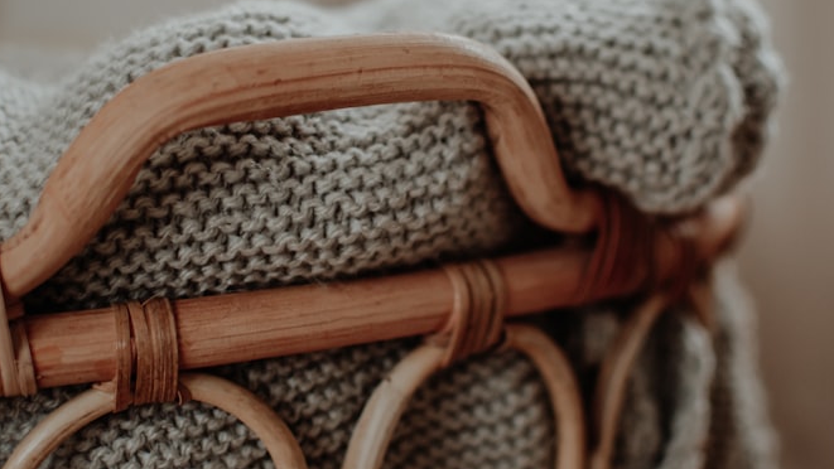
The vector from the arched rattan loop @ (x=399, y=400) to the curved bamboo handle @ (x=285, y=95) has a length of 9 cm.
